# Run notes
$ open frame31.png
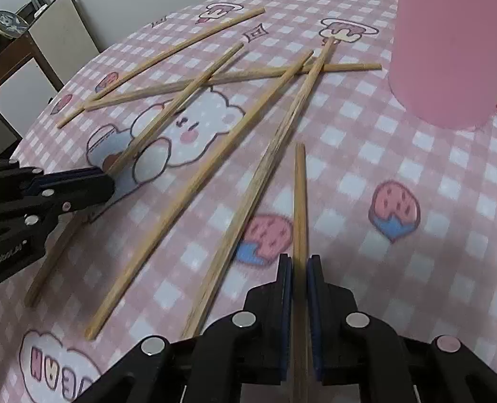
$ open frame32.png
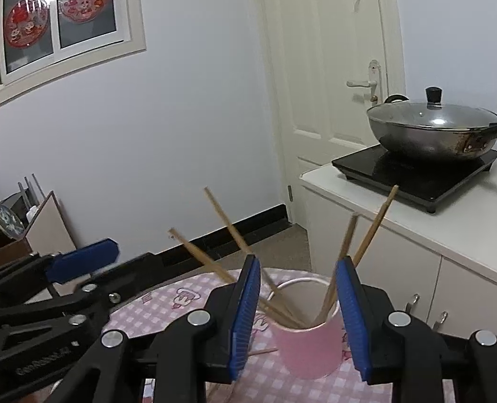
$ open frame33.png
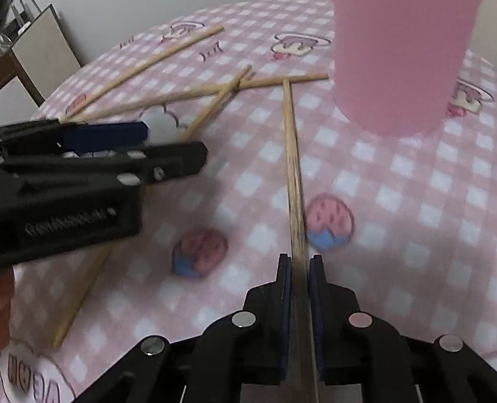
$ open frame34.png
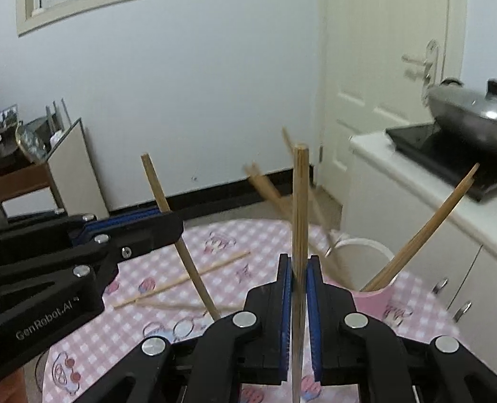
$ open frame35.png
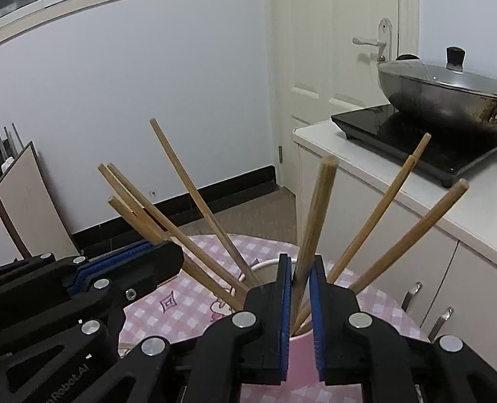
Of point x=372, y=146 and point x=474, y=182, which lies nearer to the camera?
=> point x=474, y=182
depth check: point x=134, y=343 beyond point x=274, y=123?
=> no
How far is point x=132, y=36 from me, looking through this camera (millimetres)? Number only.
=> 1228
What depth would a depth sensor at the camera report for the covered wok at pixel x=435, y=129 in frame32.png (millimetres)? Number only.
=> 434
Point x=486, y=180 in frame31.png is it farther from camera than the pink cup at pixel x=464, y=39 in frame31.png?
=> yes
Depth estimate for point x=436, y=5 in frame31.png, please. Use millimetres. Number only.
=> 92
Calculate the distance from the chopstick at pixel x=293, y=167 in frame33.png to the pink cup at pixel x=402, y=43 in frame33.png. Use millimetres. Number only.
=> 88
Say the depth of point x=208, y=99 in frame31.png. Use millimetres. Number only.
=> 201
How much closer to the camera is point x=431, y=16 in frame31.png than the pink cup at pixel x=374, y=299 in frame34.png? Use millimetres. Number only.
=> 157
